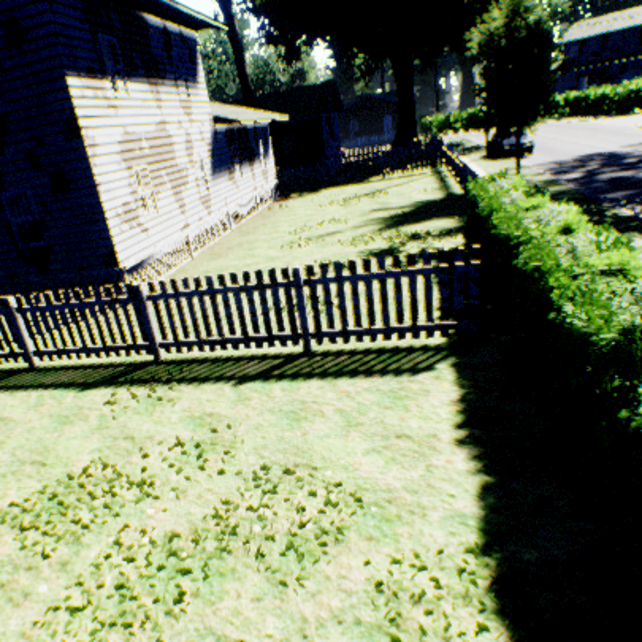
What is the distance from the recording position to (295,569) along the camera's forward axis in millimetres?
4710

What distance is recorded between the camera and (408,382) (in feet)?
26.1

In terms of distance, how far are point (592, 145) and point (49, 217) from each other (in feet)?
101

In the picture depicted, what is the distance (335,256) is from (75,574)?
41.5 ft

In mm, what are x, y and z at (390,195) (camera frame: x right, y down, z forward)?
(3298, -6174, 26404)

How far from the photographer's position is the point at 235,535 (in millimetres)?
5186

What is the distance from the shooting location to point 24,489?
6336 mm

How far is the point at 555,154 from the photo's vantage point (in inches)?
1232

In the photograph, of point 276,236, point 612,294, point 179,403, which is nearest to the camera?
point 612,294

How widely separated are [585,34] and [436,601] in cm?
8275

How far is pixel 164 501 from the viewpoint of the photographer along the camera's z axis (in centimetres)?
583

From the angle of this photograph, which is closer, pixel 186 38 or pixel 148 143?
pixel 148 143

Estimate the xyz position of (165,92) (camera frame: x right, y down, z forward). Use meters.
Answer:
(-5.48, -7.91, 17.65)

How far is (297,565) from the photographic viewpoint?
4761 mm

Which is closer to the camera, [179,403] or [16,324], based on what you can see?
[179,403]

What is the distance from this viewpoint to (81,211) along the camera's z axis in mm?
13430

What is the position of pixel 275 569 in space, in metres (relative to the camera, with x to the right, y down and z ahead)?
(-0.45, 2.37, 4.67)

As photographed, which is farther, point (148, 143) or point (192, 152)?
point (192, 152)

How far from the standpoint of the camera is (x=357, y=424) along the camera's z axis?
23.0 ft

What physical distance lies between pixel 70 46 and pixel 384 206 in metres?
14.4

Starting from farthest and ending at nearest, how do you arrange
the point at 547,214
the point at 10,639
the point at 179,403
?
1. the point at 547,214
2. the point at 179,403
3. the point at 10,639

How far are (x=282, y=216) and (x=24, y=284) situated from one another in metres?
13.6

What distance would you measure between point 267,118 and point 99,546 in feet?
81.6
